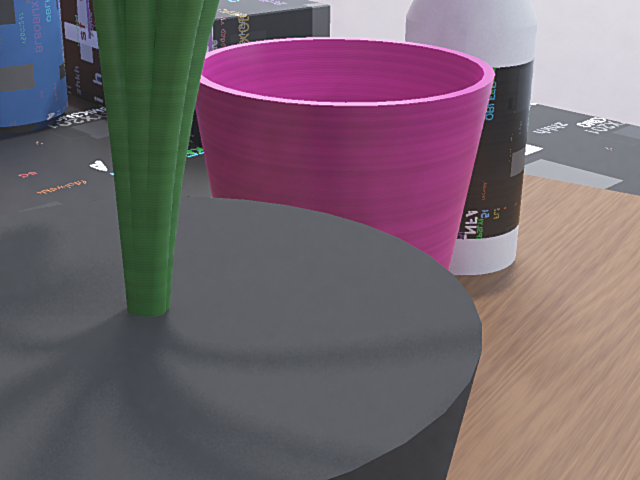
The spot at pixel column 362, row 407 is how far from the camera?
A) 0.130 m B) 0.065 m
A)
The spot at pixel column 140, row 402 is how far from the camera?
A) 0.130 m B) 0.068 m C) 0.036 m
A)
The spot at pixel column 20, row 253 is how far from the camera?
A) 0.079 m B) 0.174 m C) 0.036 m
B)
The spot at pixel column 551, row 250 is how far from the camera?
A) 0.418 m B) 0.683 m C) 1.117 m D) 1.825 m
A)
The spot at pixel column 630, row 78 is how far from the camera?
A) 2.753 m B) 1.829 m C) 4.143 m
A)
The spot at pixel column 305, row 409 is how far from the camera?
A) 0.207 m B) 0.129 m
B)
